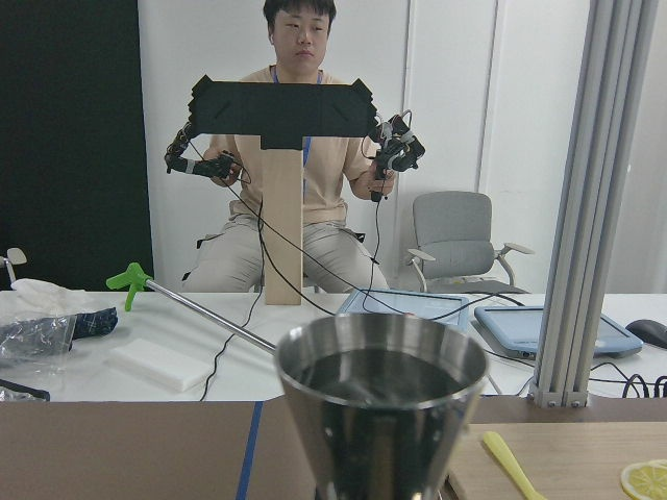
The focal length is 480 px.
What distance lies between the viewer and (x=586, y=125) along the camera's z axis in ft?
1.78

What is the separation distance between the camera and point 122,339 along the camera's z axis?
3.412 ft

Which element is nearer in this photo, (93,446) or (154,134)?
(93,446)

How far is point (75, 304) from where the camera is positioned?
1177mm

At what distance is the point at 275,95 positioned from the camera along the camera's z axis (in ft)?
3.65

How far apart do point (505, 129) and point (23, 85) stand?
90.09 inches

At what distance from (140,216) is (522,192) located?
6.442ft

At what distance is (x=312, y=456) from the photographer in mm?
256

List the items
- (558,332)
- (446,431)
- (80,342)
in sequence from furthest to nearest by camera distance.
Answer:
(80,342) > (558,332) > (446,431)

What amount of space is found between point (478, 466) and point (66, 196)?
2.32m

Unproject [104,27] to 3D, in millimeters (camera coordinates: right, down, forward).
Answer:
(-1011, -994, 2129)

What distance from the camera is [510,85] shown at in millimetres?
2424

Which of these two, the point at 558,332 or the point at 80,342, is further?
the point at 80,342

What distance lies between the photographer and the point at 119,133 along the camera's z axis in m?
2.25

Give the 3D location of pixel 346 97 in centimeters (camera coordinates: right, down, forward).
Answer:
(2.9, -35.9, 112.1)

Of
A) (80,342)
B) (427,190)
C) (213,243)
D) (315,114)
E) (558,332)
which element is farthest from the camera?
(427,190)

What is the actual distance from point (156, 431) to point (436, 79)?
222.4 centimetres

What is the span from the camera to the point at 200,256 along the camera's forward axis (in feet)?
4.88

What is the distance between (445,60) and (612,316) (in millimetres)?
1602

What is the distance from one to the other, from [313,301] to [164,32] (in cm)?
164.1

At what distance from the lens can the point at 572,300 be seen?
59.4 centimetres

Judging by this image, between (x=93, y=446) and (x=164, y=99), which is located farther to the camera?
(x=164, y=99)

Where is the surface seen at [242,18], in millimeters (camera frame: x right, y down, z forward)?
(-422, -1080, 2228)
